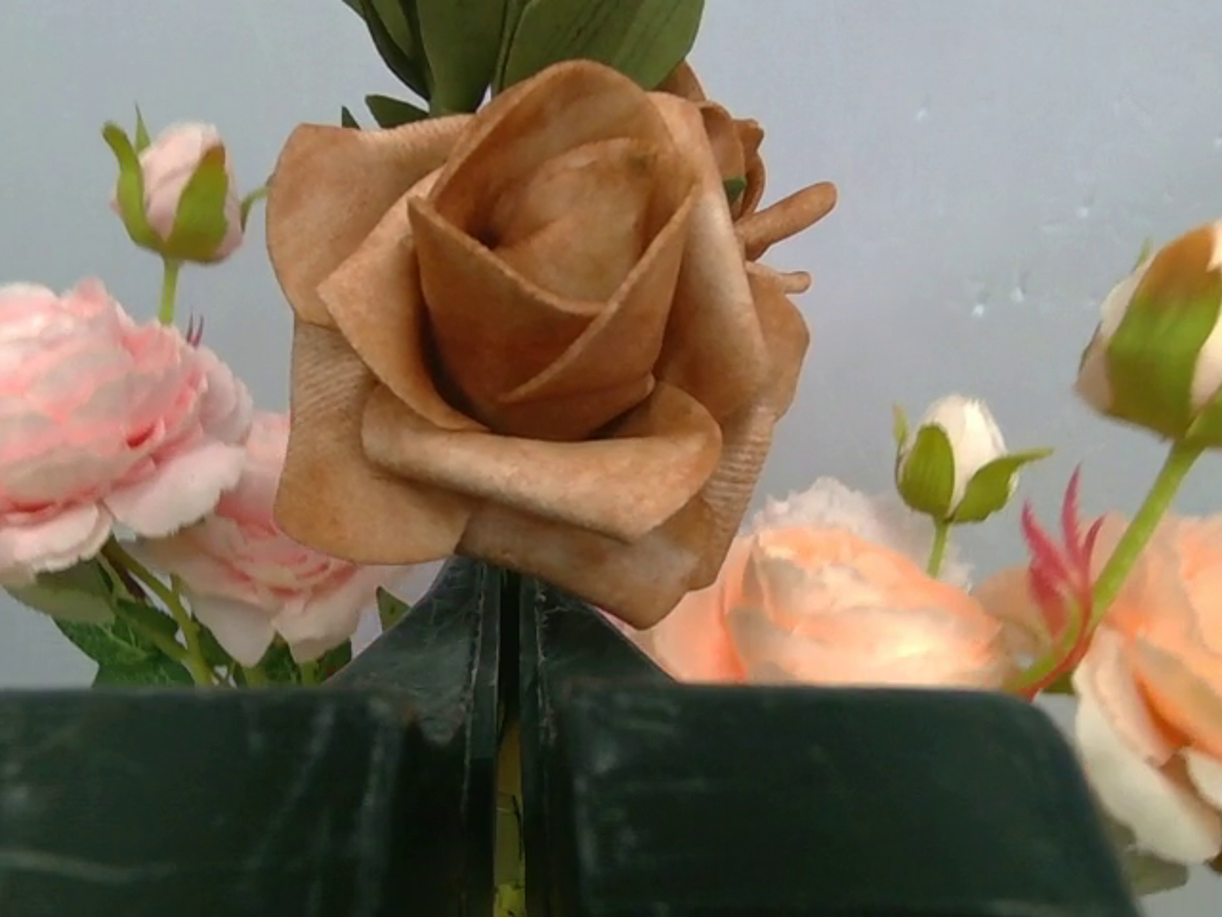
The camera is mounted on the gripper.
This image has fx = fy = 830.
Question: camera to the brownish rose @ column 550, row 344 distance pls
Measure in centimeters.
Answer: 7.7 centimeters

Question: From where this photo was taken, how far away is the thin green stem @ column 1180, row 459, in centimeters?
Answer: 11.3 centimeters

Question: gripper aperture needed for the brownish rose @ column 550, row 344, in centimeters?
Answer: 5.7 centimeters

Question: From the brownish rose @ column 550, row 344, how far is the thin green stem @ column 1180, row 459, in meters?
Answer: 0.096 meters

